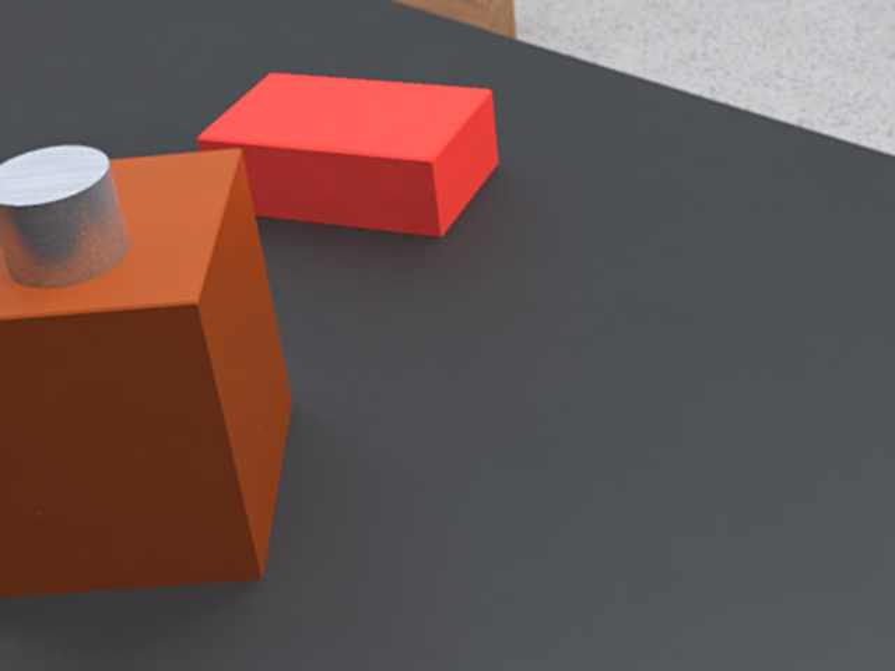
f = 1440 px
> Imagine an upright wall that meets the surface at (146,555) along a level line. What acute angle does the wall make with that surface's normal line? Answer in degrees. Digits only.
90
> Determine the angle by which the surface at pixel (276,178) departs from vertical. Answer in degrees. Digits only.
0
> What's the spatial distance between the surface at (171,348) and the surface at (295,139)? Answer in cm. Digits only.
16.1
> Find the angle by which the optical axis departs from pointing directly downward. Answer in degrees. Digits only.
56
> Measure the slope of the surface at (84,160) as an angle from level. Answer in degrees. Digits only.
0
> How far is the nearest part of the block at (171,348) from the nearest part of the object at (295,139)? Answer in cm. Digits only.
8.2
